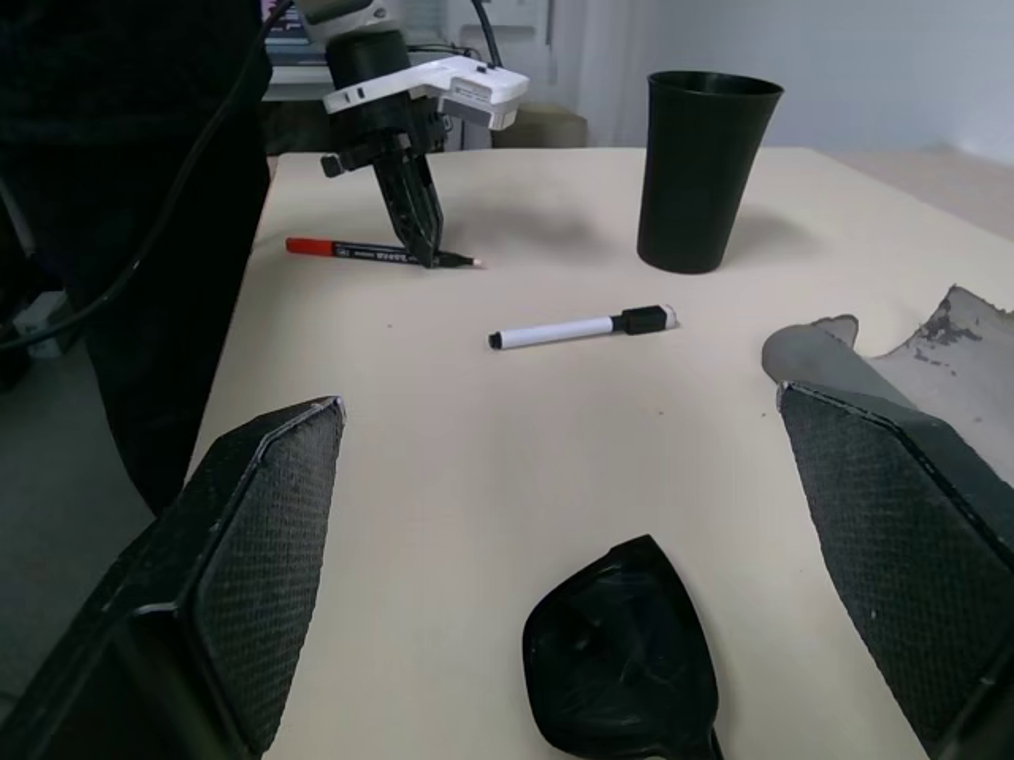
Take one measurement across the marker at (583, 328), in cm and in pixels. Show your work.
Actual size ≈ 10.9 cm
Opposite edges: (490, 342), (675, 316)
Size in the image = √((675 - 490)² + (342 - 316)²) = 187 px
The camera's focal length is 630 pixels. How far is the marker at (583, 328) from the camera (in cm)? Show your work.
Depth = focal length × actual size / size in the image = 630 × 10.9 / 187 = 36.7 cm
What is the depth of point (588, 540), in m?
0.235
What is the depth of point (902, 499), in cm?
7.1
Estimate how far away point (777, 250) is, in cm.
46.4
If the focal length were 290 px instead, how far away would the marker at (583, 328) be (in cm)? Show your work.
Depth = focal length × actual size / size in the image = 290 × 10.9 / 187 = 16.9 cm
